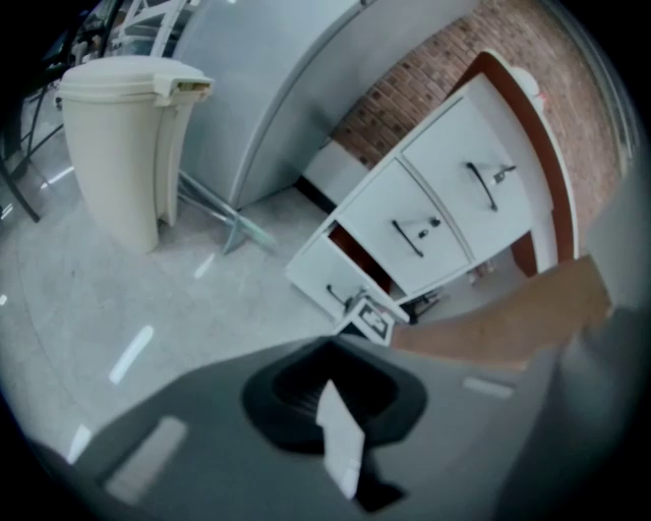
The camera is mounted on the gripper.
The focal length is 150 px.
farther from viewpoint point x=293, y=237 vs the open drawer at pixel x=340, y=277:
Point x=293, y=237.
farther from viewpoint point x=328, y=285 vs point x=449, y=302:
Point x=449, y=302.
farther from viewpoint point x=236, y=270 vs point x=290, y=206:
Point x=290, y=206.
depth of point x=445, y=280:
0.32 metres.
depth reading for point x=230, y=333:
0.32 metres.
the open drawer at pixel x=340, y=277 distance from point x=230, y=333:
0.30 metres.
